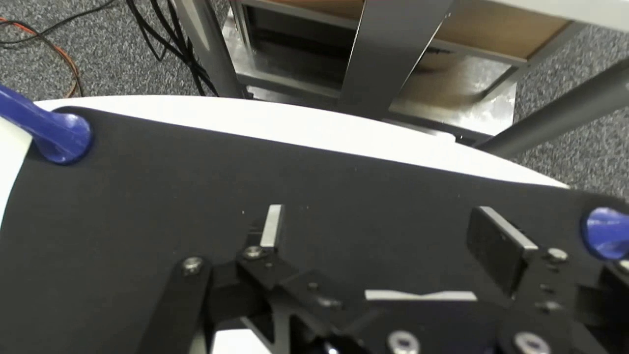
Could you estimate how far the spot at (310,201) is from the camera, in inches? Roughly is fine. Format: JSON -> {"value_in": 8}
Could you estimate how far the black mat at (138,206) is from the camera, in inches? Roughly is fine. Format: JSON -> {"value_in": 8}
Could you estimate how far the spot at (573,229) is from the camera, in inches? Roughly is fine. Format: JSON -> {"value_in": 8}
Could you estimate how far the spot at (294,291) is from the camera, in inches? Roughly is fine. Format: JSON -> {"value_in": 4}
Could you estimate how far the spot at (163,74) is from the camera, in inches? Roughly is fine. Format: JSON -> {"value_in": 40}
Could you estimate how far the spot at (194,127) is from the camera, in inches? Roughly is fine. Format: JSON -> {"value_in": 8}
